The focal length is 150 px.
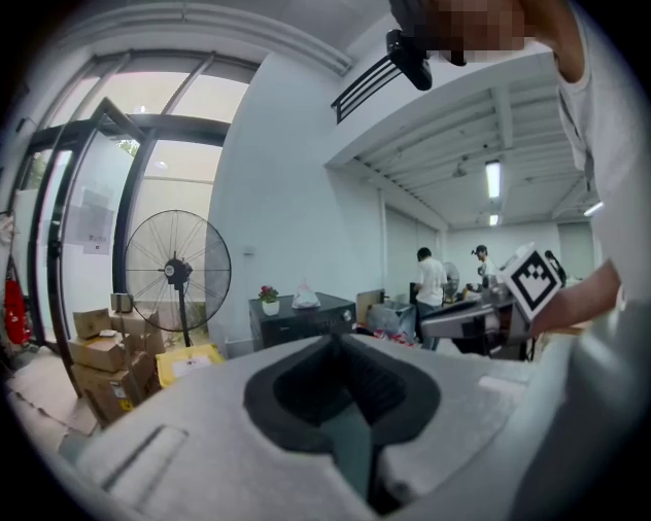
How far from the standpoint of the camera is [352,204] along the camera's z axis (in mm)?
2016

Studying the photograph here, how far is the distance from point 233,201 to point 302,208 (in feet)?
2.228

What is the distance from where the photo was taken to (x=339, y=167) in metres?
1.857

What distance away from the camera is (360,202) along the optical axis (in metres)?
2.109

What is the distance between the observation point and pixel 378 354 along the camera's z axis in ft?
0.251

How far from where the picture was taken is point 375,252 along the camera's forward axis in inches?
90.15

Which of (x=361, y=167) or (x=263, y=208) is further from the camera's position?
(x=361, y=167)

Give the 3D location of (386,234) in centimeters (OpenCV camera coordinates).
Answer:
(111.3, -48.0, 267.9)

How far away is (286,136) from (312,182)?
61.9 cm

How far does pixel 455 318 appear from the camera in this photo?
0.156m

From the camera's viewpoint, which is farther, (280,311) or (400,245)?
(400,245)

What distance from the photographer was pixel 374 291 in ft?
7.264

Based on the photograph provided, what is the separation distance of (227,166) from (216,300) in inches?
45.19

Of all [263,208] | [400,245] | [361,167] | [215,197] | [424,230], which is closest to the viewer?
[215,197]

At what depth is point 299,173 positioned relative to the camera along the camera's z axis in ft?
5.091

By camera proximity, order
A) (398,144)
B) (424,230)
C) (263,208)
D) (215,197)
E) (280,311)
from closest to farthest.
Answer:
(280,311)
(215,197)
(263,208)
(398,144)
(424,230)

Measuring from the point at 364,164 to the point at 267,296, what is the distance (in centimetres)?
223.9

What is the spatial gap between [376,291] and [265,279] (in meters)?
1.608

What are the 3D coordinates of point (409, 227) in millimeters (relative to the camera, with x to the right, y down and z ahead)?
(1932, -775, 3261)

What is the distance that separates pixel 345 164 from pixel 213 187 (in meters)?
1.580

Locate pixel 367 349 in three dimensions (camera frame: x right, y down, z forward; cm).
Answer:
(2.5, 5.4, 8.5)

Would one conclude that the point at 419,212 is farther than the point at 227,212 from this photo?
Yes

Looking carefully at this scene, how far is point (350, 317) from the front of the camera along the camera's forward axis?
2.991 feet
